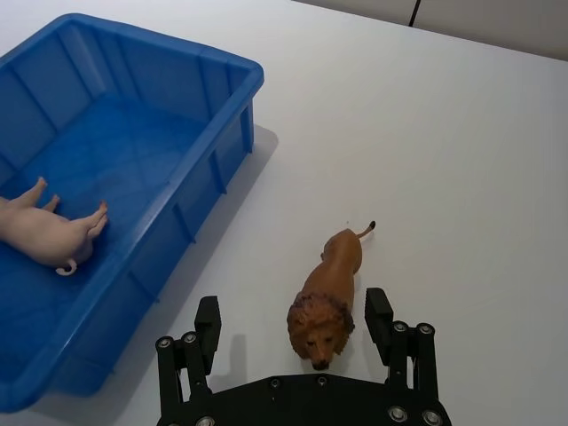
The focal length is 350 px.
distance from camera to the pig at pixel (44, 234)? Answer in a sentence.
The z-distance from the camera to the pig at pixel (44, 234) is 0.216 meters.

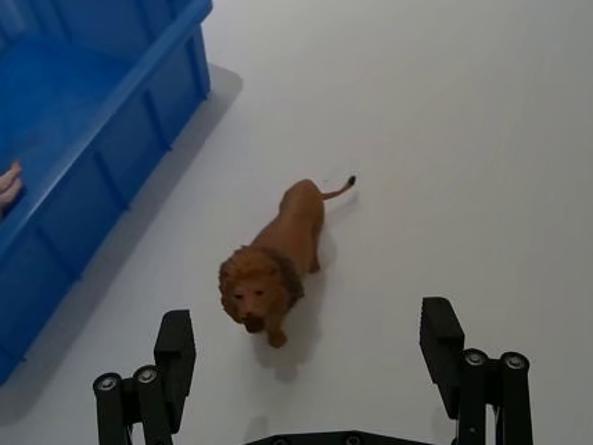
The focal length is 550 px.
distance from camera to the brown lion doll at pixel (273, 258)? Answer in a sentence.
The z-distance from the camera to the brown lion doll at pixel (273, 258) is 0.221 meters.

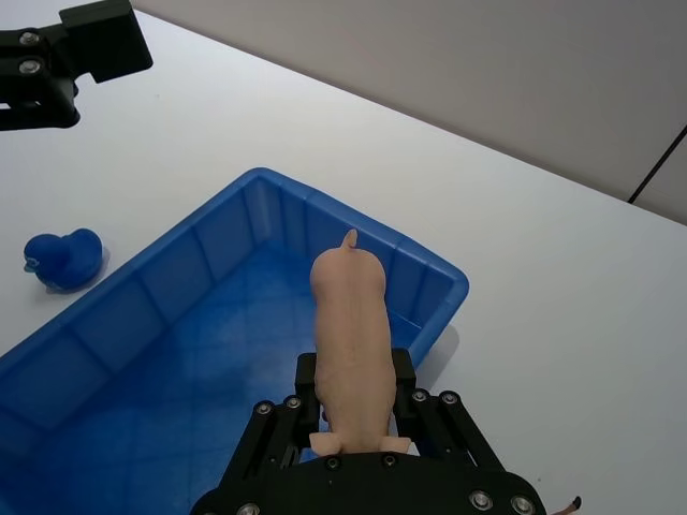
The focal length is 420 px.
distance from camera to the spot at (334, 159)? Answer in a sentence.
The z-distance from the camera to the spot at (334, 159) is 0.440 meters.

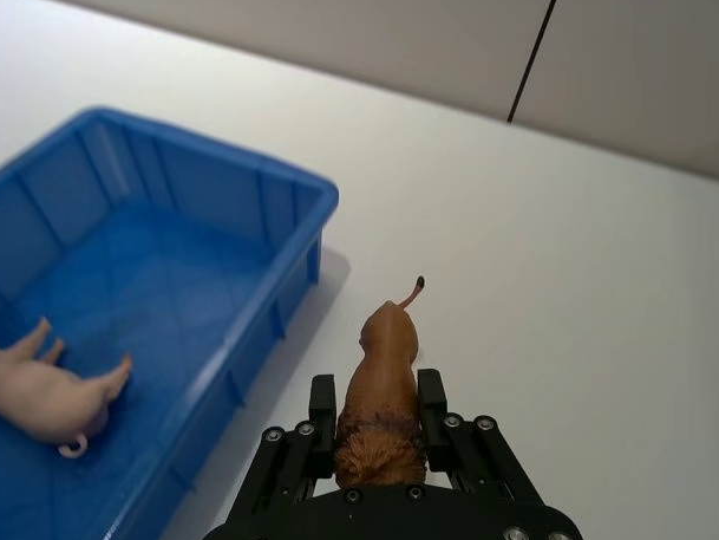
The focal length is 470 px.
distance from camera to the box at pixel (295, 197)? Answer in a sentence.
The z-distance from the camera to the box at pixel (295, 197) is 0.281 meters.

